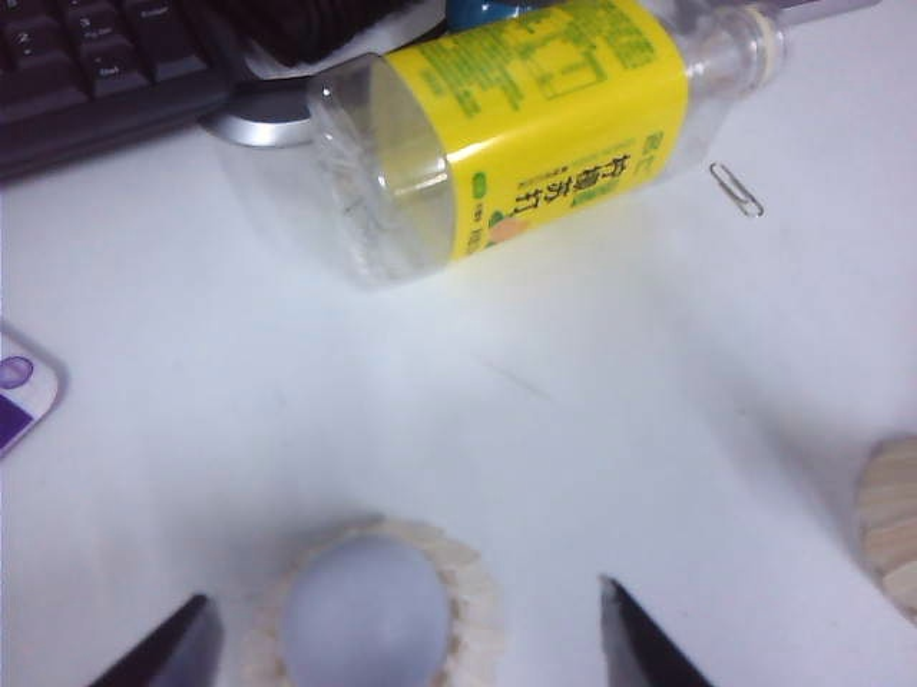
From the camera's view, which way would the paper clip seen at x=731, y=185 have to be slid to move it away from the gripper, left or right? right
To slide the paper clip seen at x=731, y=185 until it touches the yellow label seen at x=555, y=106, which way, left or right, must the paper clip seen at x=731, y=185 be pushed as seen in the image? left
